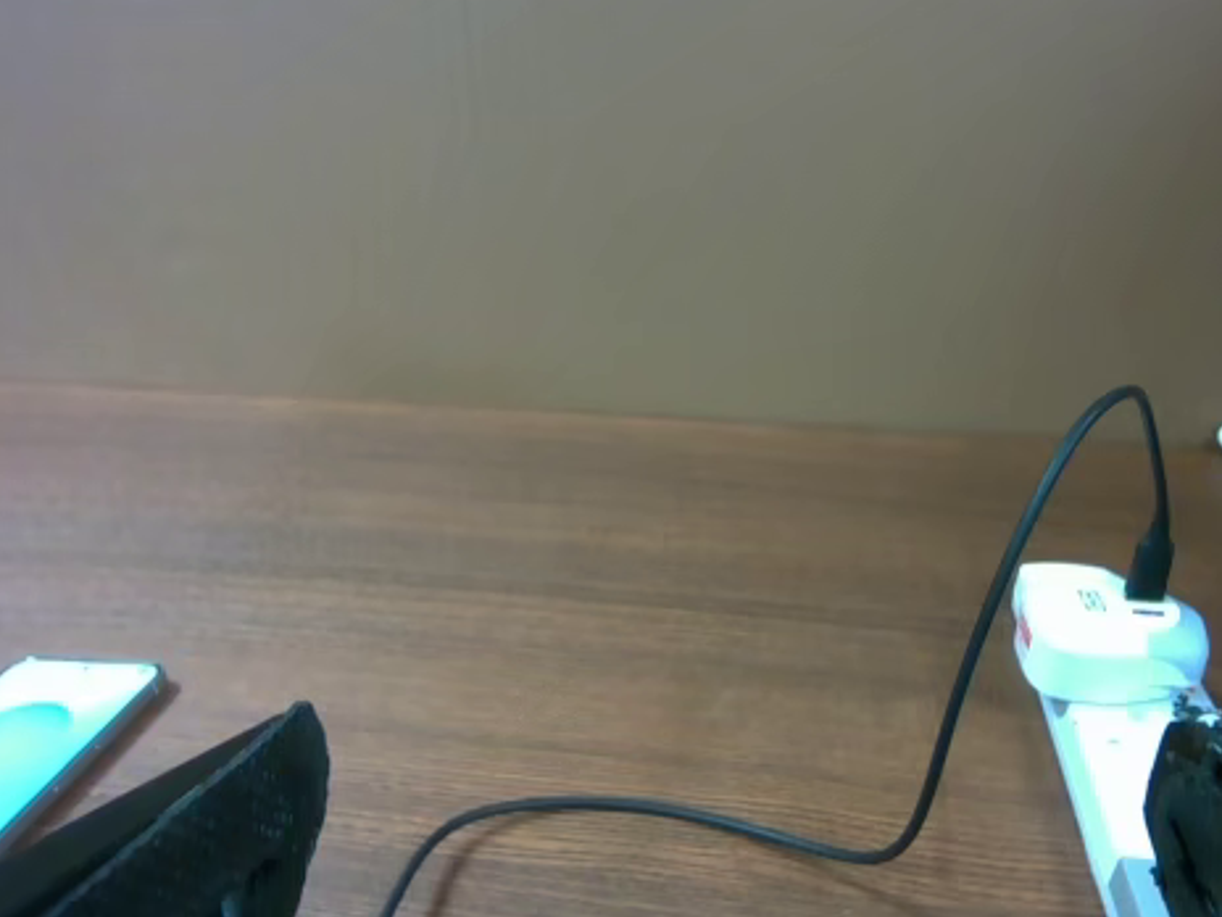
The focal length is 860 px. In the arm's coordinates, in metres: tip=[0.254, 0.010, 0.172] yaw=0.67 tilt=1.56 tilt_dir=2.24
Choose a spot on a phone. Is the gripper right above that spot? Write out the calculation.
Phone: at (14, 747)
Going straight down, the gripper lands: below the picture
Offset right in the picture: about -0.273 m
Offset up in the picture: about 0.171 m
Picture right, in the arm's axes = (cos(yaw), sin(yaw)) = (cos(0.67), sin(0.67)) = (0.784, 0.621)
Picture up, in the arm's axes = (-sin(yaw), cos(yaw)) = (-0.621, 0.784)
Move = offset right * picture right + offset up * picture up = -0.273 * (0.784, 0.621) + 0.171 * (-0.621, 0.784) = (-0.320, -0.035) m
New position = tip + move = (0.254, 0.010) + (-0.320, -0.035) = (-0.066, -0.025) m
Distance to move = sqrt((-0.320)^2 + (-0.035)^2) = 0.322 m
Lined up (within 0.02 m)? 0.322 >= 0.02, so no
